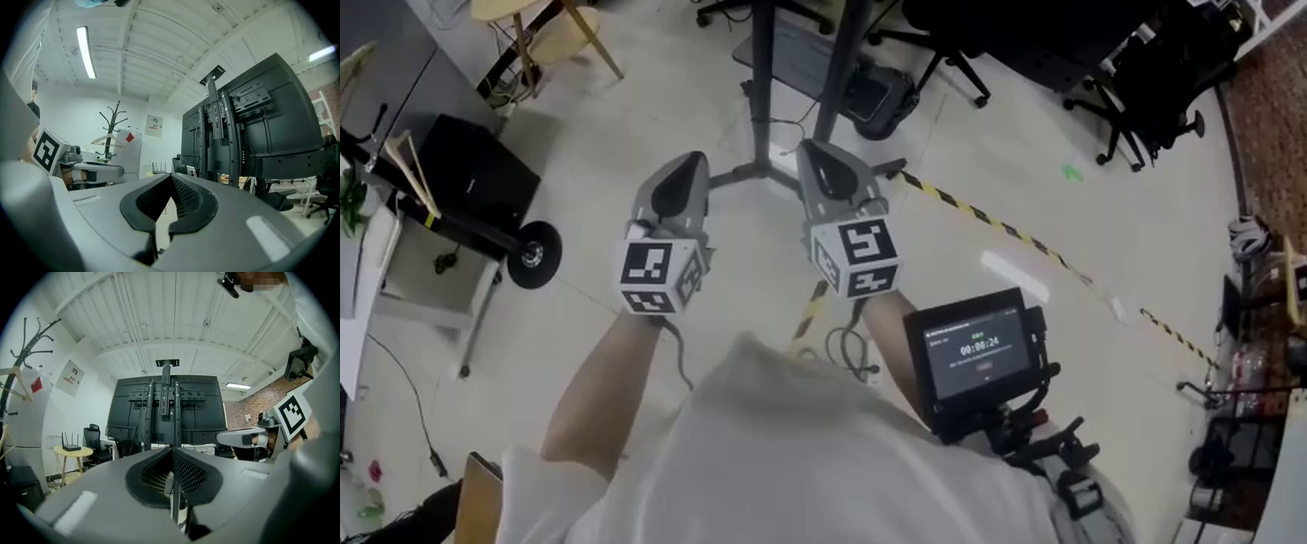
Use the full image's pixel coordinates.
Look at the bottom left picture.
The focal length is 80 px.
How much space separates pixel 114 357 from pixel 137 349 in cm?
90.7

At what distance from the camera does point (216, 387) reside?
0.729m

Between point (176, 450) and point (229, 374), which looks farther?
point (229, 374)

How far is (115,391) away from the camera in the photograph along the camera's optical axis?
0.818 meters

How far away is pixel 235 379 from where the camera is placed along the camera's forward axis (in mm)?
2408

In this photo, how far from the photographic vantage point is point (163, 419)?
63.9 cm

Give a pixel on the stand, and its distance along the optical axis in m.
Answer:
(167, 404), 0.612 m

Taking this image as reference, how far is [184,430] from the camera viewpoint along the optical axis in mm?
622

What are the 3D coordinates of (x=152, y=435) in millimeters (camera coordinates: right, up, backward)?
(-127, -217, -604)

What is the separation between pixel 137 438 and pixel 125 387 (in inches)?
22.14

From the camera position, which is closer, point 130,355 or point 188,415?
point 188,415

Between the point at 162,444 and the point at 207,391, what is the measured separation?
0.629 metres

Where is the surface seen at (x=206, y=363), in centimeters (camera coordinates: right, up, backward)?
(106.9, 126.3, -199.7)

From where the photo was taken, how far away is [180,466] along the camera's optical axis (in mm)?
80

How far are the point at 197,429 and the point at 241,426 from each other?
4380 millimetres

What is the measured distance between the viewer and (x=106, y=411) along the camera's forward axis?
2196 millimetres

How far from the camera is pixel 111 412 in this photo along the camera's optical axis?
29.10 inches
